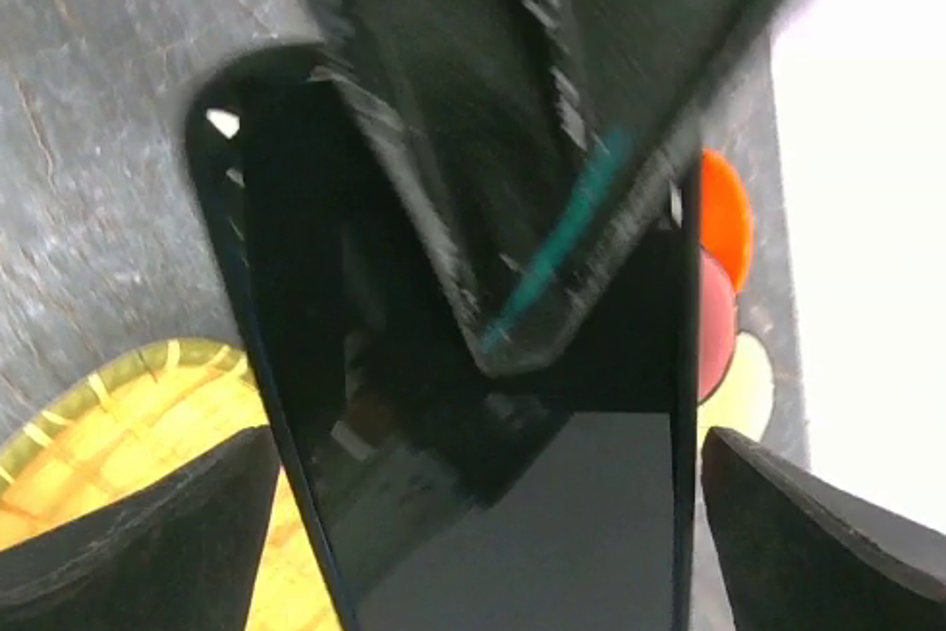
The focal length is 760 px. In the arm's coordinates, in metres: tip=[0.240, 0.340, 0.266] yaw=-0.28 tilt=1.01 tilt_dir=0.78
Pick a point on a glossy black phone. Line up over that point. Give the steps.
Glossy black phone: at (499, 520)
Where the gripper would land: (489, 442)
Gap right in the image ≈ -0.002 m
Gap up in the image ≈ -0.013 m
Image right, in the arm's axes = (cos(yaw), sin(yaw)) = (cos(-0.28), sin(-0.28)) = (0.961, -0.276)
Image up, in the arm's axes = (-sin(yaw), cos(yaw)) = (0.276, 0.961)
Move = gap right × image right + gap up × image up = -0.002 × (0.961, -0.276) + (-0.013) × (0.276, 0.961) = (-0.006, -0.012) m
New position = tip + move = (0.240, 0.340) + (-0.006, -0.012) = (0.234, 0.328) m
Distance to move = √((-0.006)² + (-0.012)²) = 0.013 m
Lined up before the move (within 0.02 m)? 0.013 < 0.02, so yes
